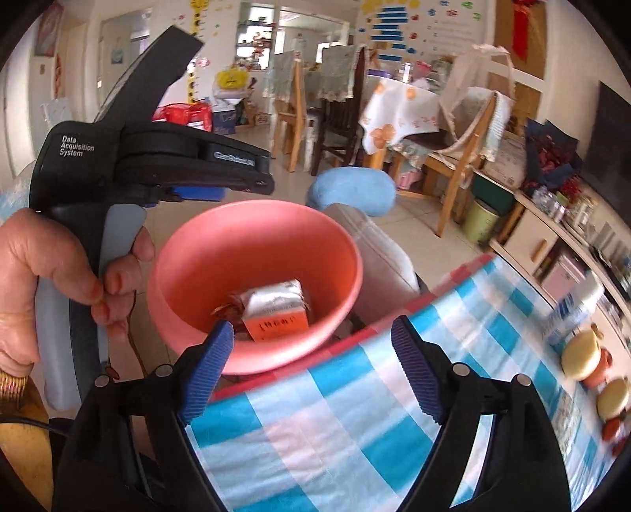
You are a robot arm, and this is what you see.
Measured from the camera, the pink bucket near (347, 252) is 25.6 cm away.
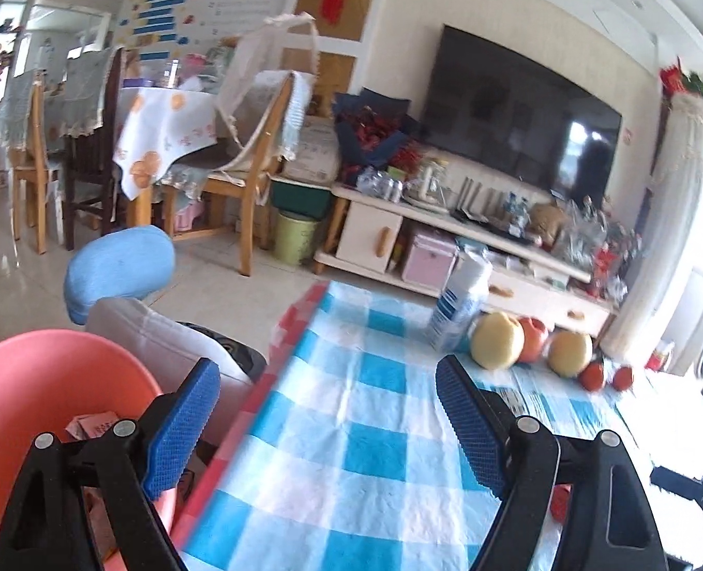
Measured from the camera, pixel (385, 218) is 139.5 cm away.
